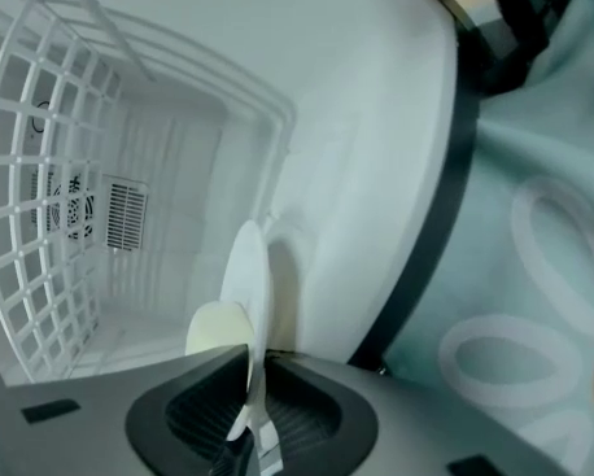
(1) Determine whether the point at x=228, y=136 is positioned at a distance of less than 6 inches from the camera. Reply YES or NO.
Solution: NO
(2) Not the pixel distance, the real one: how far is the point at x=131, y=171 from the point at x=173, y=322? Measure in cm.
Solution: ~23.2 centimetres
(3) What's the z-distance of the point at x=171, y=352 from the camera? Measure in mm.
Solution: The point at x=171, y=352 sits about 217 millimetres away.
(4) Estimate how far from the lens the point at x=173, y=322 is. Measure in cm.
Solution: 25.3 centimetres or so.
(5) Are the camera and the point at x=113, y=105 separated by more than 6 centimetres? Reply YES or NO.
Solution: YES
